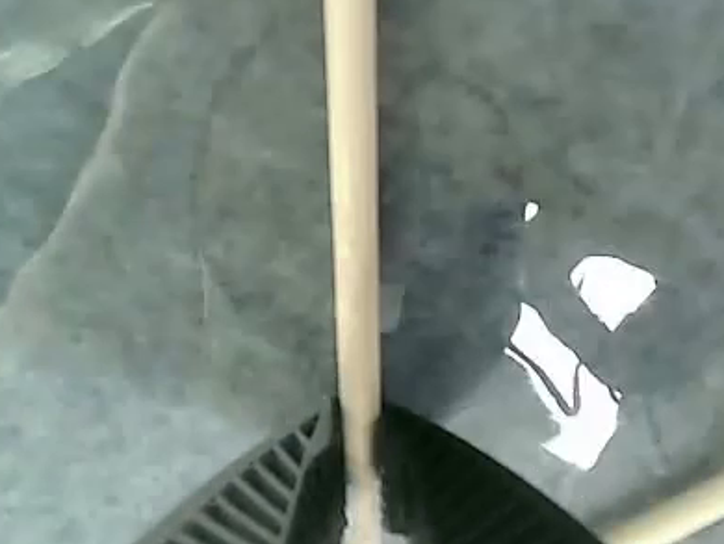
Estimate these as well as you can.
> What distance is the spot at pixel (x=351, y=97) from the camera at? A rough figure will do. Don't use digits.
ten centimetres
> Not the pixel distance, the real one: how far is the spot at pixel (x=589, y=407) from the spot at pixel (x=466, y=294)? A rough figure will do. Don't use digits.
three centimetres
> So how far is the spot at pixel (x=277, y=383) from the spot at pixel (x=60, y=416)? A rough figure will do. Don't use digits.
three centimetres
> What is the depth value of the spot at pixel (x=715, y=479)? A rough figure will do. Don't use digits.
thirteen centimetres
